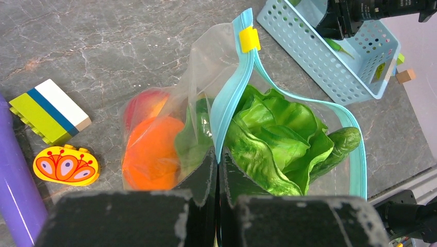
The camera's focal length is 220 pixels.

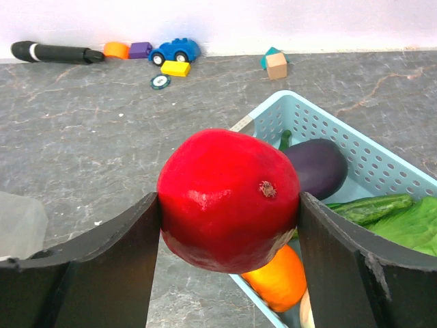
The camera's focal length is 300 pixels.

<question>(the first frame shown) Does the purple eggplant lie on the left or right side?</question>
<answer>Left</answer>
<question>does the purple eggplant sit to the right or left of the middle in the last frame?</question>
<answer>Right</answer>
